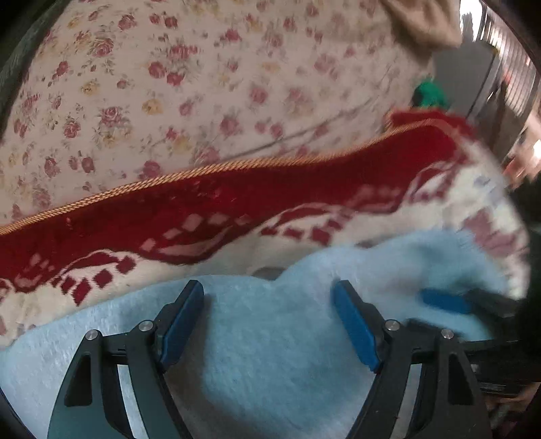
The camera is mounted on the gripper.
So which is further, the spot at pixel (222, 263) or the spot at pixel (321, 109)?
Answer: spot at pixel (321, 109)
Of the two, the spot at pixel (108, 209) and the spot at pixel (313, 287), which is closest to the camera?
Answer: spot at pixel (313, 287)
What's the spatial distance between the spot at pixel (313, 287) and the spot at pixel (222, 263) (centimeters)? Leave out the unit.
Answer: 9.6
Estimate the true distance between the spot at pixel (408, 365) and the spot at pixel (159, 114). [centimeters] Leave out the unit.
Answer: 30.0
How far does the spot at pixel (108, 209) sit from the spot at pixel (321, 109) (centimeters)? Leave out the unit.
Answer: 34.2
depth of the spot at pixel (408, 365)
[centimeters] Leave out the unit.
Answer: 4.6
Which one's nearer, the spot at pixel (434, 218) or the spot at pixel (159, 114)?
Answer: spot at pixel (159, 114)
